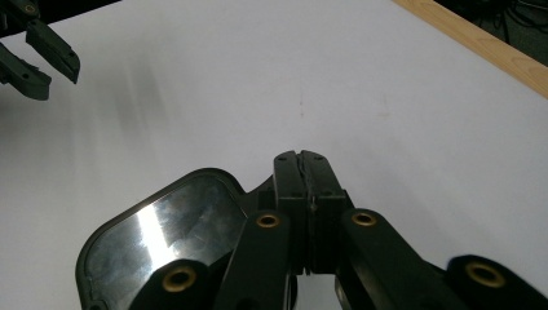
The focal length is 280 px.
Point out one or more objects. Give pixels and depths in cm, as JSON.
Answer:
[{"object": "lid", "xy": [160, 243], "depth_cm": 11.6}]

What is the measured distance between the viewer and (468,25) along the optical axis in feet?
1.099

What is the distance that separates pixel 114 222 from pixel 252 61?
23.0 cm

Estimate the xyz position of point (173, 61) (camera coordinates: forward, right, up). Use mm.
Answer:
(316, -112, 105)

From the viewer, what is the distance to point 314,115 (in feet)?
0.836

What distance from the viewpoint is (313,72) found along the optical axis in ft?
0.938

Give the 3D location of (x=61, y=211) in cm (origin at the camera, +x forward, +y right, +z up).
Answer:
(22.4, -17.1, -4.6)

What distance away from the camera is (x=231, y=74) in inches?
11.63

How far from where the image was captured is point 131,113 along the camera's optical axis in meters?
0.277

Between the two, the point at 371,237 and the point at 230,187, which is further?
the point at 230,187

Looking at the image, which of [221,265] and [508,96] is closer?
[221,265]

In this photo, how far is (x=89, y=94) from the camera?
0.297 metres

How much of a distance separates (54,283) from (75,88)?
205mm

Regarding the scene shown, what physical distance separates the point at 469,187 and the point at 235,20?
0.308 meters

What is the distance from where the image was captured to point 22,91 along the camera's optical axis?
0.187 m

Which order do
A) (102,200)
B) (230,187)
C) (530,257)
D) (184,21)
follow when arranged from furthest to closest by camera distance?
(184,21)
(102,200)
(530,257)
(230,187)

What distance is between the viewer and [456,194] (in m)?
0.203

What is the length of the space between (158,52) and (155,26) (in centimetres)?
5.6
